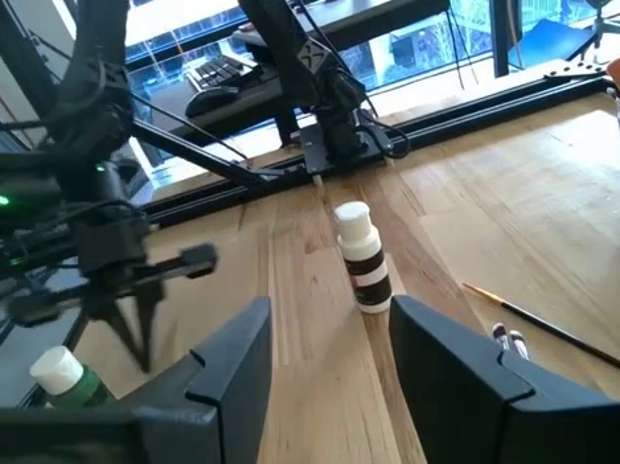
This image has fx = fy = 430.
Query: Relative to the white cap at (x=56, y=369), is a rightward gripper move in the camera view a move away from or toward it?
(1) away from (2) toward
Result: 1
Query: Suppose the gripper grabbed at its current spot and missed the white cap at (x=56, y=369); from the camera's view, was the white cap at (x=56, y=369) to the left or right of the miss?
(1) left (2) right
Result: 1
